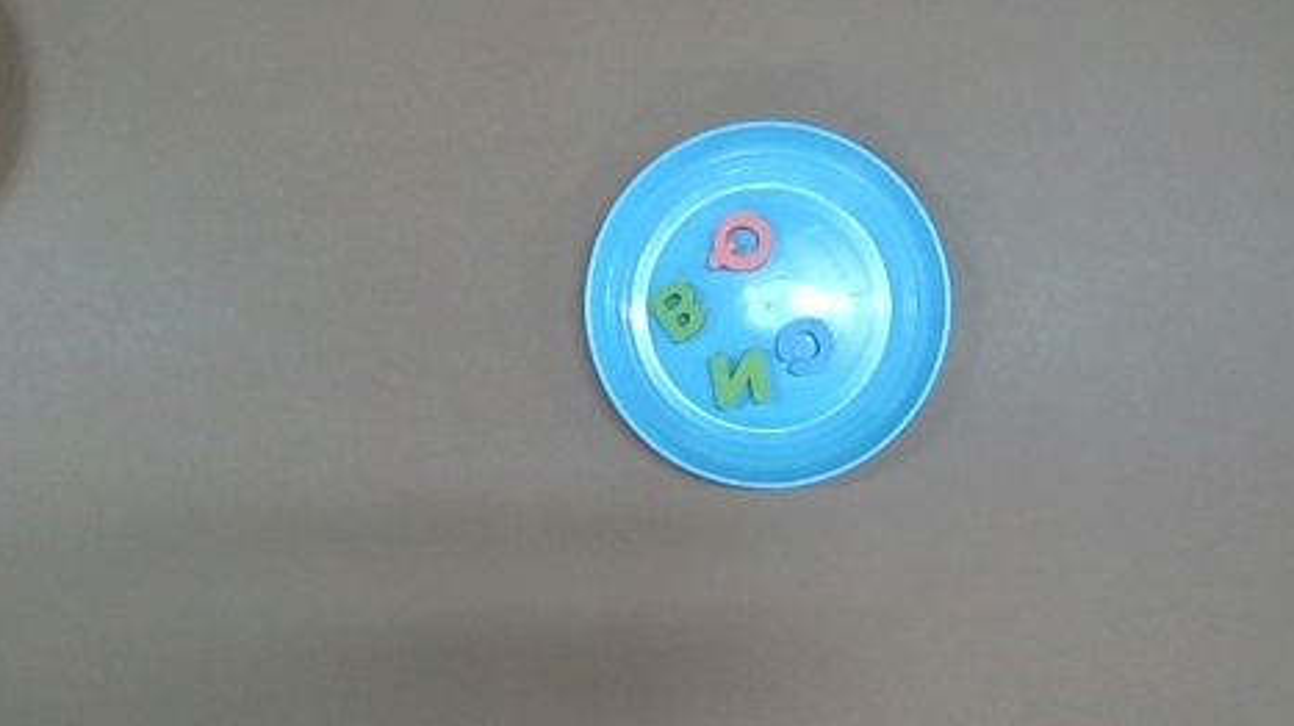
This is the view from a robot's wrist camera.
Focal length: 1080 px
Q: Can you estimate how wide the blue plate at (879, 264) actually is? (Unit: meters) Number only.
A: 0.199
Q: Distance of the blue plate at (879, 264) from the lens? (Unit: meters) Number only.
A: 0.594
